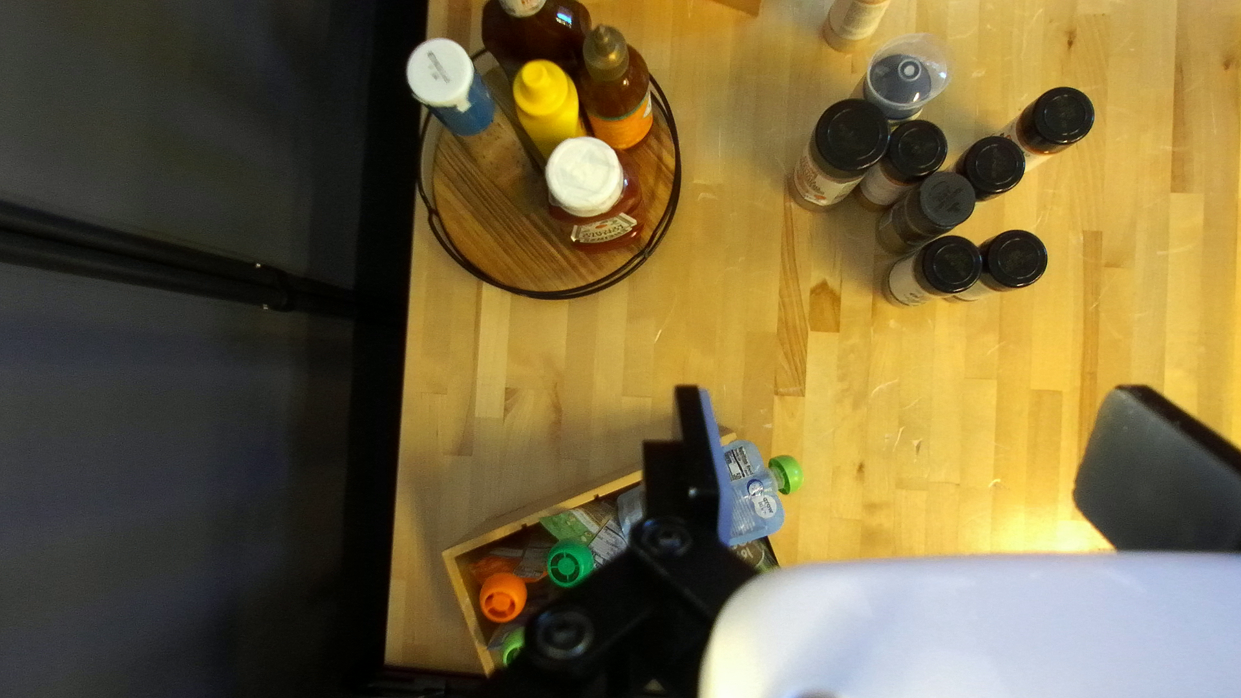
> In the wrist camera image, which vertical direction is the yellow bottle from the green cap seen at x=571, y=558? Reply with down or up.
up
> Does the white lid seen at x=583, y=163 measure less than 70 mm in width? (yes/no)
yes
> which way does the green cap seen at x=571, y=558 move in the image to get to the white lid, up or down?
up
